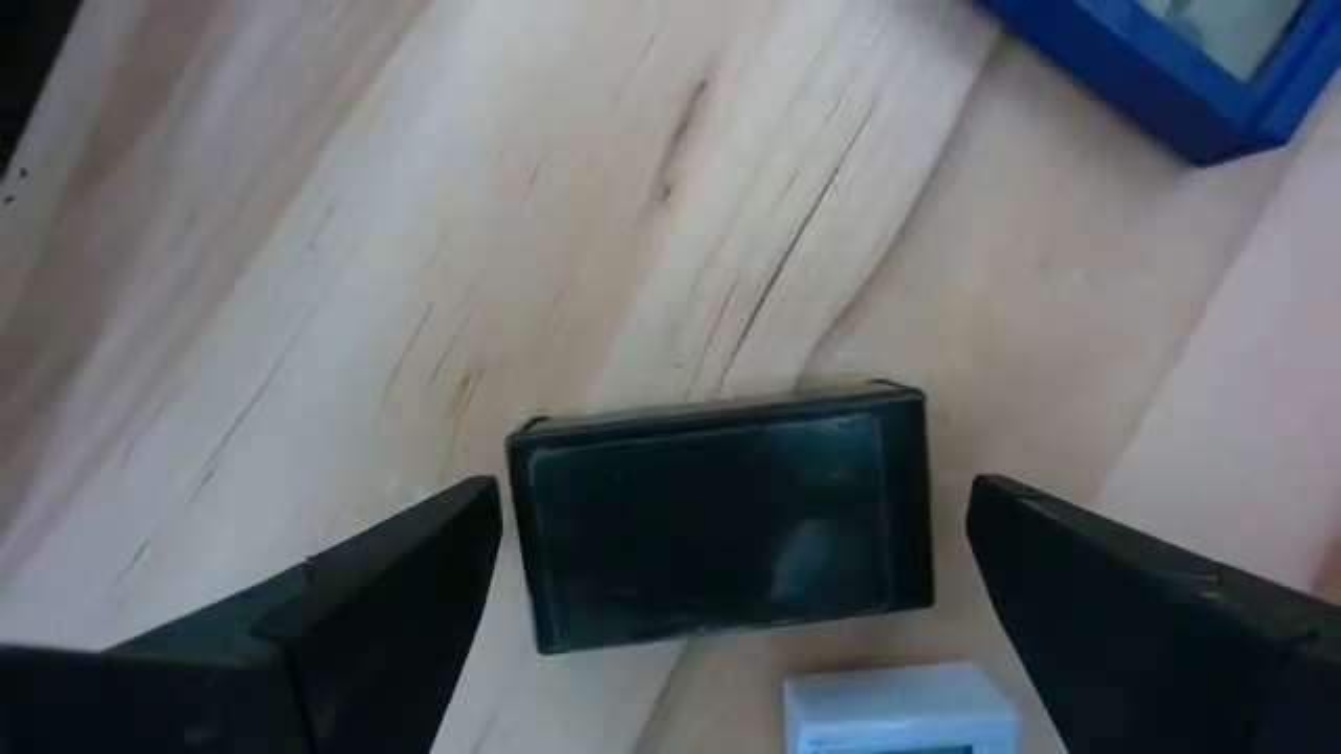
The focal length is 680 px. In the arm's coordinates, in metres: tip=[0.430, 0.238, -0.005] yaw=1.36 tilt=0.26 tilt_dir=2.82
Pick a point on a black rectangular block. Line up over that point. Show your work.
Black rectangular block: pixel (719, 520)
Spot straight below the gripper: (739, 501)
Offset right in the picture ≈ -0.004 m
Offset up in the picture ≈ 0.000 m
Picture right, in the arm's axes = (cos(yaw), sin(yaw)) = (cos(1.36), sin(1.36)) = (0.209, 0.978)
Picture up, in the arm's axes = (-sin(yaw), cos(yaw)) = (-0.978, 0.209)
Move = offset right × picture right + offset up × picture up = -0.004 × (0.209, 0.978) + 0.000 × (-0.978, 0.209) = (-0.001, -0.004) m
New position = tip + move = (0.430, 0.238) + (-0.001, -0.004) = (0.429, 0.234) m
Distance to move = √((-0.001)² + (-0.004)²) = 0.004 m
Already lined up (within 0.02 m)? 0.004 < 0.02, so yes
